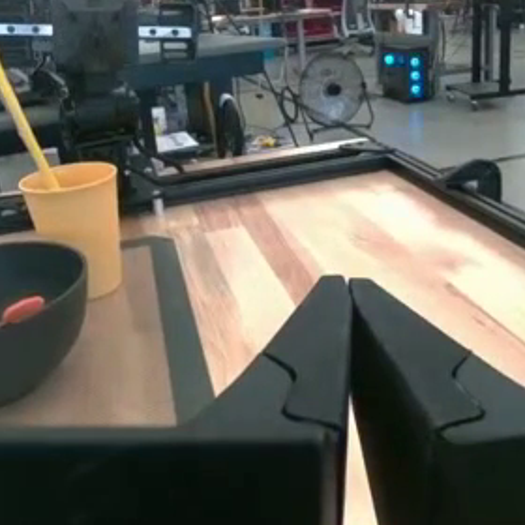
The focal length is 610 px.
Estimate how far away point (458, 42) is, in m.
5.772
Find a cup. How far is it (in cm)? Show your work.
Position in the image: (74, 210)
Edges: (40, 234), (119, 227)
Size in the image = √((119 − 40)² + (234 − 227)²) = 79 px
Real size ≈ 6.4 cm
Distance from the camera = focal length × real size / size in the image = 610 × 6.4 / 79 = 49.4 cm
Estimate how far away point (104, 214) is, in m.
0.517
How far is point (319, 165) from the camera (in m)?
0.808
